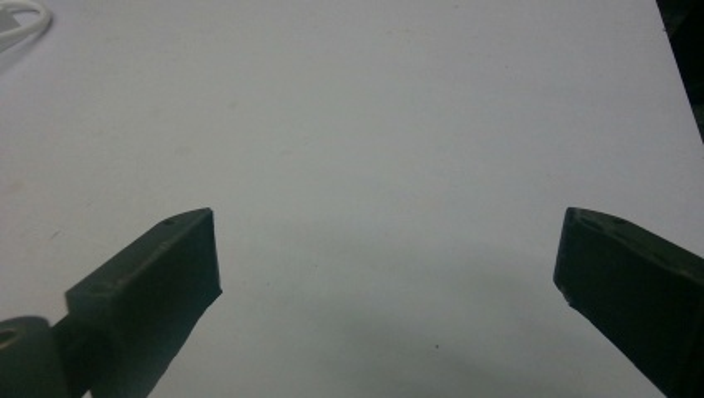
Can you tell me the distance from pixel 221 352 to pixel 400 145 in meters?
0.13

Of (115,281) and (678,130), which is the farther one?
(678,130)

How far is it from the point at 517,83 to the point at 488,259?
0.13 m

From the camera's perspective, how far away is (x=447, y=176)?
177 millimetres

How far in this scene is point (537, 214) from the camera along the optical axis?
0.521 feet

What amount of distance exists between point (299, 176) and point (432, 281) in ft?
0.28

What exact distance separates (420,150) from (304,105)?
0.08 meters

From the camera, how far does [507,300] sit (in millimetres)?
135

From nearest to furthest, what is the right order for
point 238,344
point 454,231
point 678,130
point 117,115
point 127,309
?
point 127,309 < point 238,344 < point 454,231 < point 678,130 < point 117,115

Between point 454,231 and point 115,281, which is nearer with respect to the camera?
point 115,281

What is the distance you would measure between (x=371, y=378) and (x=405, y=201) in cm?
7.8

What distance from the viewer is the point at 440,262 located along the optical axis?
0.15 m

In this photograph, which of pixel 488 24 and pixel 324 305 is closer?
pixel 324 305

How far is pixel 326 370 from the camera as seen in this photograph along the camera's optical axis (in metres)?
0.12

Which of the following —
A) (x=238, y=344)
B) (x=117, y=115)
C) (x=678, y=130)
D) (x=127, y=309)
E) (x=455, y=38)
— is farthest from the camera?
(x=455, y=38)

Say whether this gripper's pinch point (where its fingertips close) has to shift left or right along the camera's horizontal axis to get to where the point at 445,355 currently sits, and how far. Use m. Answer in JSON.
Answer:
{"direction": "right", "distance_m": 0.024}

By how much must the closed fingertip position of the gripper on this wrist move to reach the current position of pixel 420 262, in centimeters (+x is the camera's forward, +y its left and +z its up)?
(3.6, -2.0, -2.0)

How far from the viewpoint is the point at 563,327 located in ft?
0.42

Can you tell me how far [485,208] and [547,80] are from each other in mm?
114

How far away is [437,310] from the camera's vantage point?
135mm

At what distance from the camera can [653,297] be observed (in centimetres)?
6.5

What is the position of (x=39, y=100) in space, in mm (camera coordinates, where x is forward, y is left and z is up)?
(257, 224, 71)

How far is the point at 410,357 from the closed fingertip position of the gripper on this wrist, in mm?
52

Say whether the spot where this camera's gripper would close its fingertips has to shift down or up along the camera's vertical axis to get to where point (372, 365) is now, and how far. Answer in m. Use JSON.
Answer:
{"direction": "down", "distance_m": 0.051}

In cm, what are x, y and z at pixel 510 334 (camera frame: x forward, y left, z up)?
(12.7, -5.6, -4.8)

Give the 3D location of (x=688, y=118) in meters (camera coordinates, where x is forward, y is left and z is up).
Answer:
(0.189, -0.178, 0.042)

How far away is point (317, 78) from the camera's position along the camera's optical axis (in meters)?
0.24
